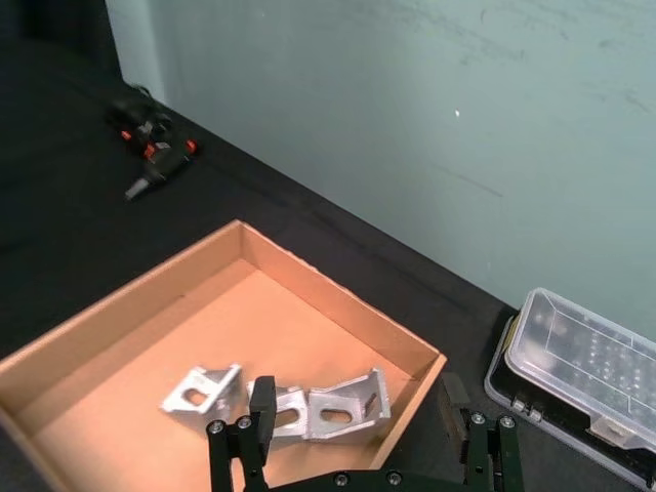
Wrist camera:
If I'm looking through this camera, how far away is the point at (448, 255)?
(1) 359 mm (2) 87 mm (3) 730 mm (4) 177 mm
Answer: 3
Tell me how far it is between the point at (154, 254) and the point at (563, 286).
(1) 1173 mm (2) 584 mm
Answer: 2
How far apart are the point at (196, 472) and the point at (446, 355) in real space, point to point?
(1) 127 mm (2) 203 mm
Answer: 2
distance camera the point at (196, 472)
(1) 482 mm (2) 238 mm
Answer: 2
Tell me the distance from the viewpoint to the point at (154, 254).
(1) 605 mm (2) 356 mm (3) 210 mm (4) 1027 mm
Answer: 2
Determine whether the point at (388, 128) is positioned at a distance of less than 1000 mm from the camera.
(1) No (2) Yes
Answer: 2
Looking at this photo, would you say the point at (563, 286) is nearer to the camera than the point at (446, 355)?
(1) Yes (2) No
Answer: 2
Camera-to-point at (539, 165) range?
(1) 2356 mm (2) 4864 mm (3) 1141 mm (4) 553 mm
Answer: 4
